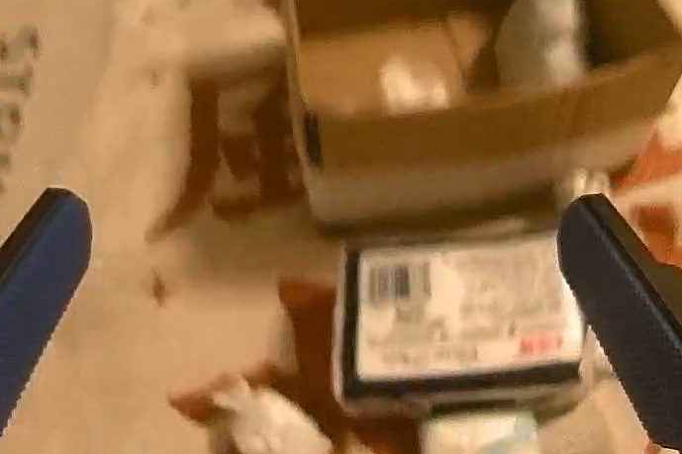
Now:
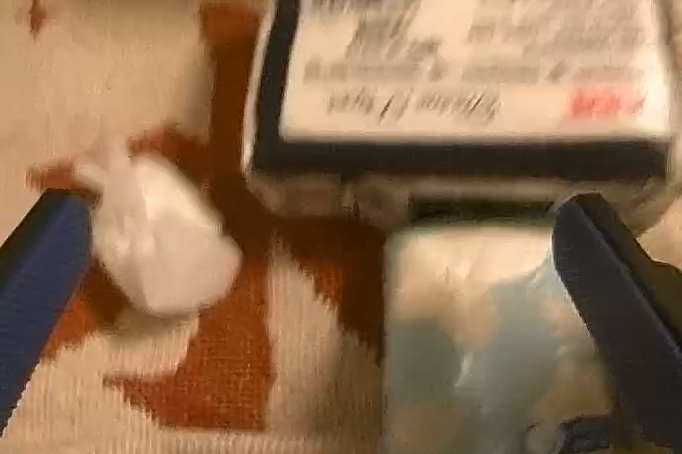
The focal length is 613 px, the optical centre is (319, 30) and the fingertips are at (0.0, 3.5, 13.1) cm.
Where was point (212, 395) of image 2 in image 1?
out of view
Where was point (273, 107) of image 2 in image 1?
[351, 362]
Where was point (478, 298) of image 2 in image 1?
[475, 452]
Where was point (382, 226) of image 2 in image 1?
[415, 418]
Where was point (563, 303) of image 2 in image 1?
[523, 451]
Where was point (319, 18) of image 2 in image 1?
[372, 308]
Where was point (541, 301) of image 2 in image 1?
[511, 450]
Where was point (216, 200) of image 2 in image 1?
[310, 412]
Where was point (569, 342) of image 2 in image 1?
out of view
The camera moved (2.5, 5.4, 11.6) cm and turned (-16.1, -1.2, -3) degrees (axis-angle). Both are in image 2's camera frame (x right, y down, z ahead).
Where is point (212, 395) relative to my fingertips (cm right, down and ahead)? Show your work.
Match in image 1: out of view, so can't triangulate
Depth by eye: about 14.6 cm
Right of the camera: about -3.0 cm
Down from the camera: about 10.1 cm
From the fingertips = (right, down, depth) - fingertips = (-3.0, 10.1, 14.6) - (0.0, 3.5, 13.1) = (-3.0, 6.6, 1.5) cm
Between the fingers? no
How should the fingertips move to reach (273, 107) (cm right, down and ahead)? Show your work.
Match in image 1: (351, 362)
Lens distortion: significant, but it mostly cancels in the depth
Without the rotation = (351, 362) rotated by (16.1, 1.2, 3) degrees = (349, 166)
Shift in x = 349 - 273 = 76 px
Pixels from centre = 349 - 319 = 30 px
Depth = (focal length * move right - pixels from centre * move ahead) / shift = (613 * 2.5 - 30 * 11.6) / 76 = (1532.5 - 348) / 76 = 1184.5 / 76 = 15.6 cm
Right of the camera = (x - centre x) * depth / focal length = (273 - 319) * 15.6 / 613 = -1.2 cm
Down from the camera = (y - centre y) * depth / focal length = (107 - 30) * 15.6 / 613 = 2.0 cm
From the fingertips = (right, down, depth) - fingertips = (-1.2, 2.0, 15.6) - (0.0, 3.5, 13.1) = (-1.2, -1.5, 2.5) cm
Between the fingers? no
